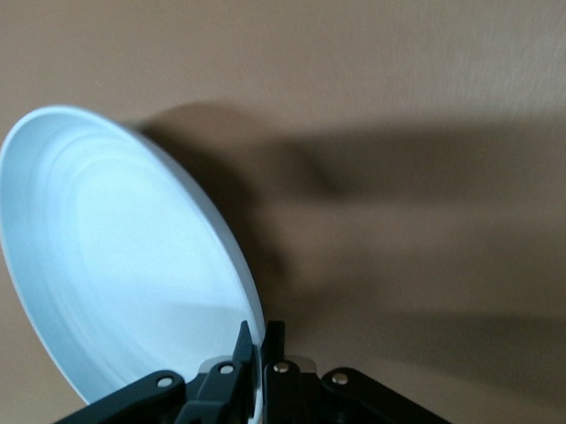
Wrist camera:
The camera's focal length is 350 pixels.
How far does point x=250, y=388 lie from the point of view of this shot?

Approximately 5.0 inches

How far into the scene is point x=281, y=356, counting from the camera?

Approximately 5.1 inches

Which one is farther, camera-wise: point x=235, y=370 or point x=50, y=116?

Point x=50, y=116

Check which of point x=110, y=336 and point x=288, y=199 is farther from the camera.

Point x=110, y=336

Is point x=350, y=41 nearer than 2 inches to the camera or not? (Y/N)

N

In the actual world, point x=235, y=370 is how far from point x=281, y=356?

Approximately 0.8 inches

